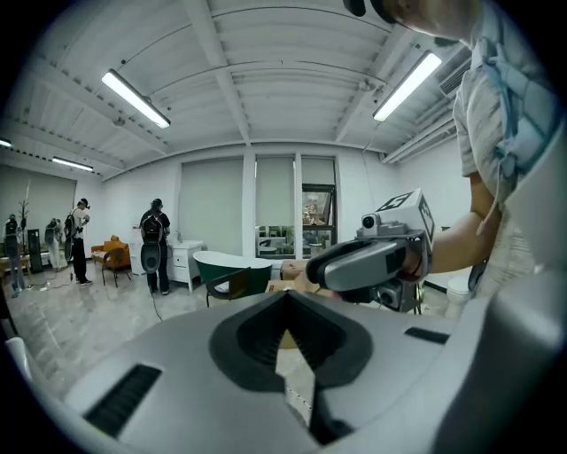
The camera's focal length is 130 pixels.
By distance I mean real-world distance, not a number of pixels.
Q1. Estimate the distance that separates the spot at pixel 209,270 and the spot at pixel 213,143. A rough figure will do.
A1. 2.4 metres

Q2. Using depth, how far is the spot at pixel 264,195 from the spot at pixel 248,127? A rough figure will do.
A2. 1.4 metres

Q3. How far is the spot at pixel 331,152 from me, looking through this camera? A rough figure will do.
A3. 2.5 metres

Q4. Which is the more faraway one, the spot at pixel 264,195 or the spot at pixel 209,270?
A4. the spot at pixel 264,195

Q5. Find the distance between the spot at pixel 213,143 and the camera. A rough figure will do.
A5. 2.3 metres

